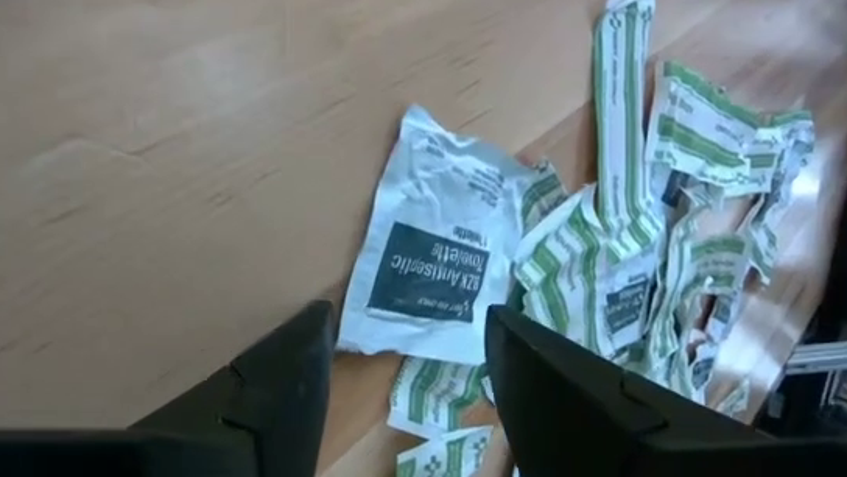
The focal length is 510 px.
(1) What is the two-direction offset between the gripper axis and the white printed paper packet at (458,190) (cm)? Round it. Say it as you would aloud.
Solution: One centimetre to the right, three centimetres up
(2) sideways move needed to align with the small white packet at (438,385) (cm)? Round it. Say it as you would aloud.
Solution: One centimetre to the right
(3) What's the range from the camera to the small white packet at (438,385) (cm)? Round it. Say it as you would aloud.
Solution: Thirteen centimetres
